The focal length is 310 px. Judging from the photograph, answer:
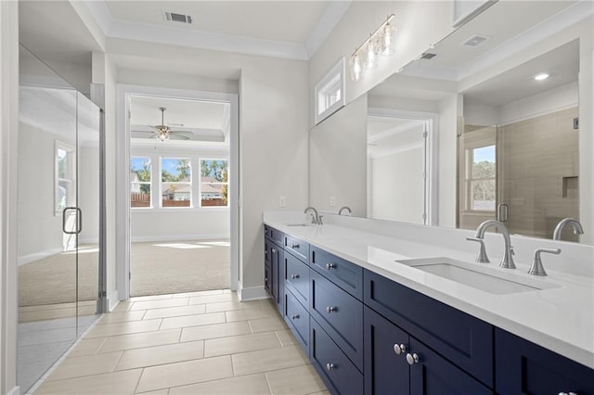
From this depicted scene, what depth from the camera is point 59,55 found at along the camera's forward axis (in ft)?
10.3

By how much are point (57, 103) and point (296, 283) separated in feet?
7.00

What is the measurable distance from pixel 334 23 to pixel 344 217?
1.78 meters

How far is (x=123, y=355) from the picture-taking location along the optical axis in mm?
2219

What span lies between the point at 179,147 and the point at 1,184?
22.1ft

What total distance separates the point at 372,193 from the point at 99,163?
2.54 m

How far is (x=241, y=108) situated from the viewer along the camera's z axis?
3.47 m

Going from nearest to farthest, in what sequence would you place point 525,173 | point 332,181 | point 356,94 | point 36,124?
point 525,173
point 36,124
point 356,94
point 332,181

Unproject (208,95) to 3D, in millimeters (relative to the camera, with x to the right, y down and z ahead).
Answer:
(-1041, -1205, 3699)

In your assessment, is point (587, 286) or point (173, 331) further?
point (173, 331)

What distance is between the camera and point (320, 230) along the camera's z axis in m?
2.57

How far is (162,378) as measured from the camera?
6.34 feet

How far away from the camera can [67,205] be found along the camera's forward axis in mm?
2385

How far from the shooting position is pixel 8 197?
1.65m

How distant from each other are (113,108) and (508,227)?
3.60 meters

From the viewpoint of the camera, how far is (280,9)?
111 inches

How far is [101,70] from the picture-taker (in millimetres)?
3064

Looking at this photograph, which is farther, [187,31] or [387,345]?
[187,31]

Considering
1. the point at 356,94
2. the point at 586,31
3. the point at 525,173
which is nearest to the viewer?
the point at 586,31

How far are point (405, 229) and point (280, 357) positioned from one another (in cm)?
122

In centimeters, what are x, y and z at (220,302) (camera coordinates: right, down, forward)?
(-81, 111, 331)

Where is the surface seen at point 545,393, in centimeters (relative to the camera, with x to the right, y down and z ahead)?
(49, 39, 62)

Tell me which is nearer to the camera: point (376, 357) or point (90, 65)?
point (376, 357)
